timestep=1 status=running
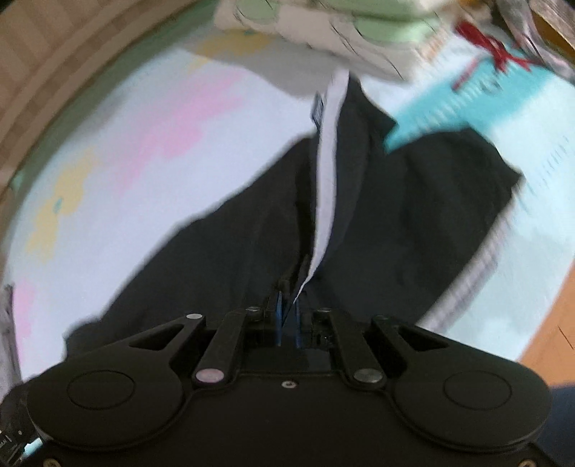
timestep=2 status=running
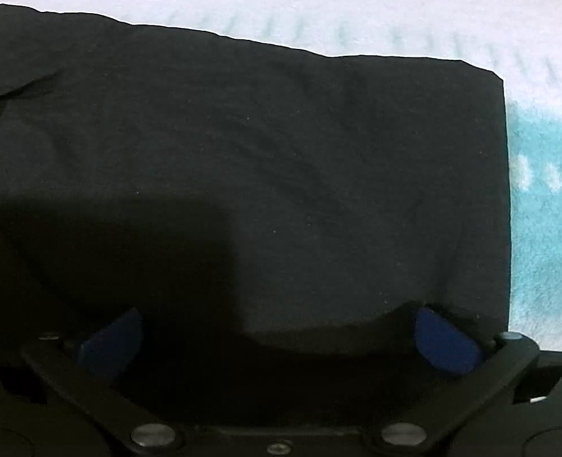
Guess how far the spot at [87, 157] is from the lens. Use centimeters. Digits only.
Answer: 16.0
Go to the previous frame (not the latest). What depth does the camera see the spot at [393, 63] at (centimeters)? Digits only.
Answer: 27.8
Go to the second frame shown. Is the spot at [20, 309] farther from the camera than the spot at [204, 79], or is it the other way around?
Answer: spot at [204, 79]
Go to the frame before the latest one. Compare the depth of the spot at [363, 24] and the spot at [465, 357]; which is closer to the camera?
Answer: spot at [465, 357]
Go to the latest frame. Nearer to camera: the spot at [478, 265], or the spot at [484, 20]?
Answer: spot at [478, 265]
